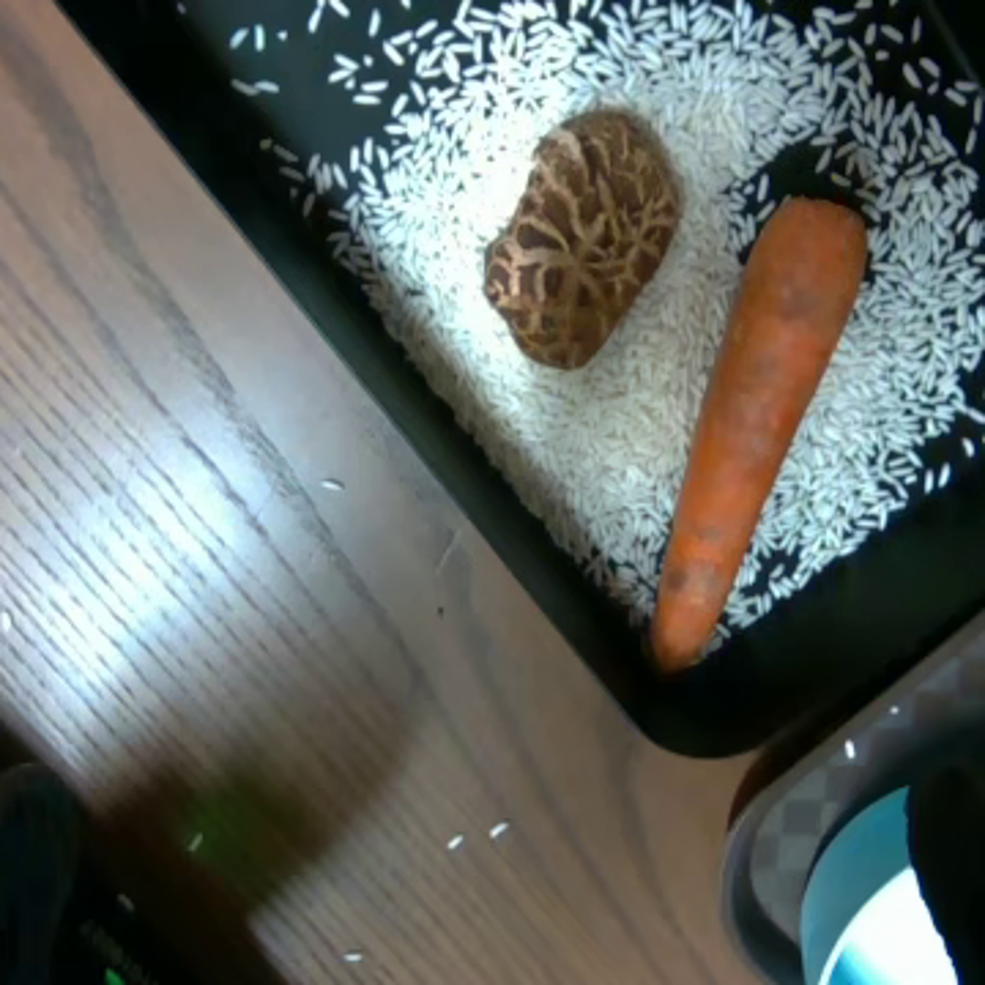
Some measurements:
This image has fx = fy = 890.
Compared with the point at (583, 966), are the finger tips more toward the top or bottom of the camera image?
Top
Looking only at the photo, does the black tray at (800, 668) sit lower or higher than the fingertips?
Higher
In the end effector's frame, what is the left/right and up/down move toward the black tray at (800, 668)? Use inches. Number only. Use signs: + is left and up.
[-3.4, -3.2]
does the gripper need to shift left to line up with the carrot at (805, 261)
No
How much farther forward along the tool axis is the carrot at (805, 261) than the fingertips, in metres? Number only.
0.148
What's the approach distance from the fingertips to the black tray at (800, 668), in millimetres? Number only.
133
